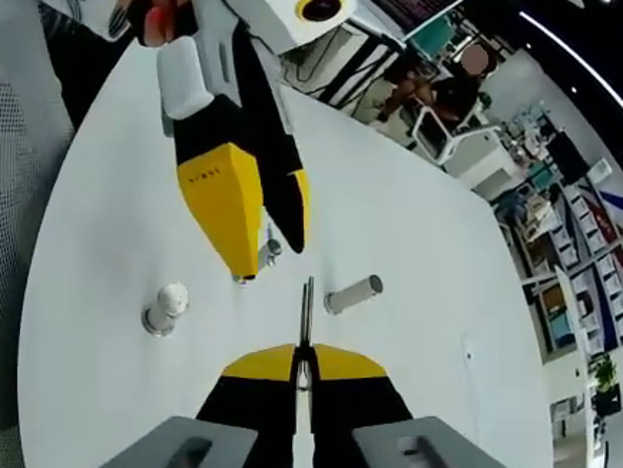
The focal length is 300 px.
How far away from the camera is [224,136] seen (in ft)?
0.354

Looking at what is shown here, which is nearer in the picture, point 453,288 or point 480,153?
point 453,288

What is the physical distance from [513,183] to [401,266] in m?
4.029

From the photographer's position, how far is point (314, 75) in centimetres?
201.9

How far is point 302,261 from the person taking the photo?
0.329 meters

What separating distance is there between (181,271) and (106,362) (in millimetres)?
102

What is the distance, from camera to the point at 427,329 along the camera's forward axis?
410 mm

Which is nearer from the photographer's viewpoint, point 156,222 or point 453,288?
point 156,222

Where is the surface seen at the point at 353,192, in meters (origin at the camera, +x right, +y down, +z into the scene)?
(0.063, -0.062, 0.454)

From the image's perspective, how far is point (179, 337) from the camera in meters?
0.213

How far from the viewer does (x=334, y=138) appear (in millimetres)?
503

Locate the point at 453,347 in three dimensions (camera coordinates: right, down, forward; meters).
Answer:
(0.233, 0.186, 0.435)

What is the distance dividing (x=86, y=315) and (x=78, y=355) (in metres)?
0.032

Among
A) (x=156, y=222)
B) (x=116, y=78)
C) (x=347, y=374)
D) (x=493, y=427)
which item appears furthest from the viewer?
(x=493, y=427)

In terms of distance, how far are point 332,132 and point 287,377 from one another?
480mm

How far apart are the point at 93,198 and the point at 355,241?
312mm

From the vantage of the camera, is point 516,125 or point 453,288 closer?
point 453,288

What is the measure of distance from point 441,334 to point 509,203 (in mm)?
4014

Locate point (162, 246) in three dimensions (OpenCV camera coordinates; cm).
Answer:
(-12.7, 1.3, 23.8)

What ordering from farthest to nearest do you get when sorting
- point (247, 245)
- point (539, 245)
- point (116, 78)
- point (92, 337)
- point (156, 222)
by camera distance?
point (539, 245) → point (116, 78) → point (156, 222) → point (92, 337) → point (247, 245)

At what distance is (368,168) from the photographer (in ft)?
1.713

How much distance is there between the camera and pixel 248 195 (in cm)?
11.7

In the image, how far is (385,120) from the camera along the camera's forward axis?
7.407 feet
